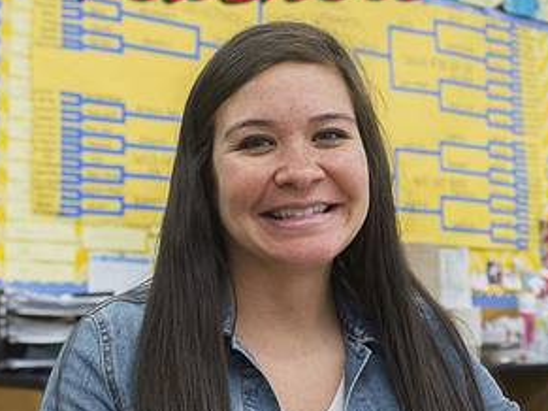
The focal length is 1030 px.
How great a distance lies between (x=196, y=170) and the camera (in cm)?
127

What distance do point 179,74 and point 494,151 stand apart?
5.40 feet

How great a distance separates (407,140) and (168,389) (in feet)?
11.1

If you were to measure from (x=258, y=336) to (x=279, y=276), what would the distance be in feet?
0.27

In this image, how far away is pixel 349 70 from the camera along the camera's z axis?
1.34m

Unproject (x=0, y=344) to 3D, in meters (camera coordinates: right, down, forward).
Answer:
(-0.77, 0.39, 2.84)

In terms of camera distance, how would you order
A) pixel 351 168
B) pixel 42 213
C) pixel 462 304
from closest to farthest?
pixel 351 168, pixel 42 213, pixel 462 304

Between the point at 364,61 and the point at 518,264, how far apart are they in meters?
1.20

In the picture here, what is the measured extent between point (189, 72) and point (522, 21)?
187 centimetres

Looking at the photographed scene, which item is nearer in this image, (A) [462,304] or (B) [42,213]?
(B) [42,213]

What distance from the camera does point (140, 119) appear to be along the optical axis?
11.8 ft

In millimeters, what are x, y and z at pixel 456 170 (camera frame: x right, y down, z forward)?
(782, -149, 4533)

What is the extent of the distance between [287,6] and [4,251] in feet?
5.00

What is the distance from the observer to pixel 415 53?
4.45 meters

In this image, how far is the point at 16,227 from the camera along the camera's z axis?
326 centimetres

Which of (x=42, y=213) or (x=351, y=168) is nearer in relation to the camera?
(x=351, y=168)

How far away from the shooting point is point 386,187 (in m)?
1.36

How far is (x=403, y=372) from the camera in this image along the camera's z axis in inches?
49.7

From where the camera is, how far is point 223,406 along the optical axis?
3.72 ft

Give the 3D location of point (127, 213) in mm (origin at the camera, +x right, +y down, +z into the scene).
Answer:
(-513, 30, 3541)

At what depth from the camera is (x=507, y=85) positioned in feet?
15.7

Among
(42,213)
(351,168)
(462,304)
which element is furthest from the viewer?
(462,304)
